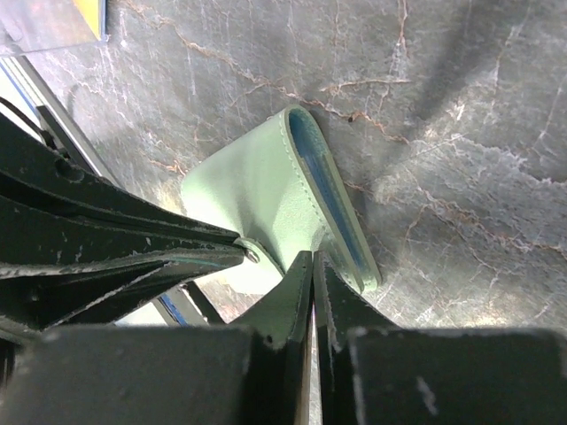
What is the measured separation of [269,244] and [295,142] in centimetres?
4.9

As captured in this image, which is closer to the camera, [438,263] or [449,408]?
[449,408]

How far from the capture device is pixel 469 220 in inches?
4.30

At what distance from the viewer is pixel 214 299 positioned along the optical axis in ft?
1.022

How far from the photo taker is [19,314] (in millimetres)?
126

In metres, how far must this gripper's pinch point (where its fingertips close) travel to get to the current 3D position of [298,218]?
0.017

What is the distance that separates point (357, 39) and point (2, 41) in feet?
1.956

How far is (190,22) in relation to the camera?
181 mm

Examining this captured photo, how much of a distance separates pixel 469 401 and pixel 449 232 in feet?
0.314

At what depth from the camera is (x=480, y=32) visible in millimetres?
87

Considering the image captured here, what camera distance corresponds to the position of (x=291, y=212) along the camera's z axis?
15.1cm

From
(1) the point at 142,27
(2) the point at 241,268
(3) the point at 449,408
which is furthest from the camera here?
(1) the point at 142,27

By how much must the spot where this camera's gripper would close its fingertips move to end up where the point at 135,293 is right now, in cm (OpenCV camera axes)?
(-7.5, 1.7, 2.0)

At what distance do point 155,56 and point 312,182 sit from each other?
5.46 inches

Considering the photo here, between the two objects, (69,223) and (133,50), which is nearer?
(69,223)

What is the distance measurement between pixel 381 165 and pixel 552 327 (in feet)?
0.230

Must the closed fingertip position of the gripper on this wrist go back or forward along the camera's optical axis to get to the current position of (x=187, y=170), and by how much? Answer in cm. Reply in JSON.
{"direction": "forward", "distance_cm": 10.1}

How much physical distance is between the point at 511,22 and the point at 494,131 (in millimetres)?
25

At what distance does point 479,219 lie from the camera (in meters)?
0.106

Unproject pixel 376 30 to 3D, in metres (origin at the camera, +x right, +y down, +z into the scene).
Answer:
(0.027, -0.053, 0.109)

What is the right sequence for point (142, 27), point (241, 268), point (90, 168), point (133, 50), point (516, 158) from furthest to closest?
1. point (90, 168)
2. point (133, 50)
3. point (142, 27)
4. point (241, 268)
5. point (516, 158)

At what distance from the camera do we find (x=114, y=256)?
12.9cm

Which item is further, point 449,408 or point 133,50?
point 133,50

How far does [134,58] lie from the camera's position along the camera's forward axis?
24.4cm

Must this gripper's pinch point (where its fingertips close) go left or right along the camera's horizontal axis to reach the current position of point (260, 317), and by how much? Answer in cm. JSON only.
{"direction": "left", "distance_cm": 1.7}

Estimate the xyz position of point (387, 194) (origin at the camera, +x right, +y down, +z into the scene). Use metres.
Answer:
(0.036, -0.006, 0.130)

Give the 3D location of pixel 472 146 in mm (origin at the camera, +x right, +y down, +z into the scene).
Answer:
(52, -18, 100)
